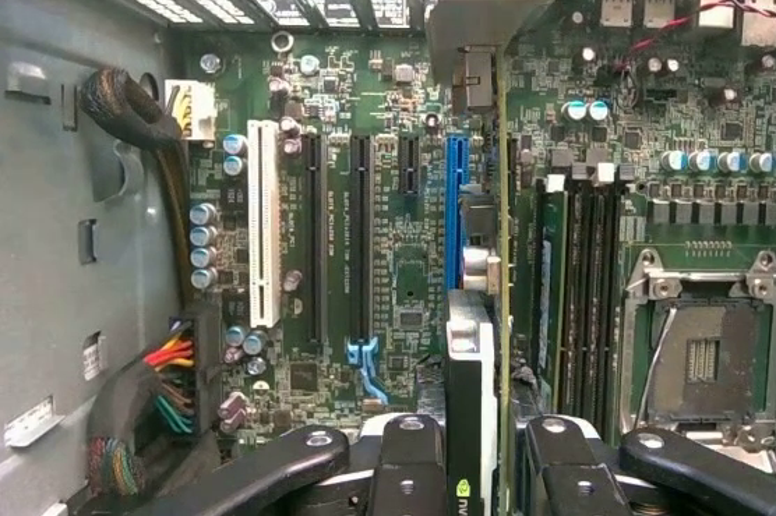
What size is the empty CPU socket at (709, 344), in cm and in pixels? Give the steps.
True size ~ 5.6 cm
Endpoints: (709, 301), (709, 420)
Size in pixels = 420 - 301 = 119 px
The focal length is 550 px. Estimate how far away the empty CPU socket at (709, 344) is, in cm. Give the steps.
Distance from the camera = focal length * true size / size in pixels = 550 * 5.6 / 119 = 25.9 cm
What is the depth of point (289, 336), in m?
0.244
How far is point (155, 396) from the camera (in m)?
0.197
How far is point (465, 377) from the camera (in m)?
0.121
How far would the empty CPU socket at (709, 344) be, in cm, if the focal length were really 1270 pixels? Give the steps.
Distance from the camera = focal length * true size / size in pixels = 1270 * 5.6 / 119 = 59.8 cm
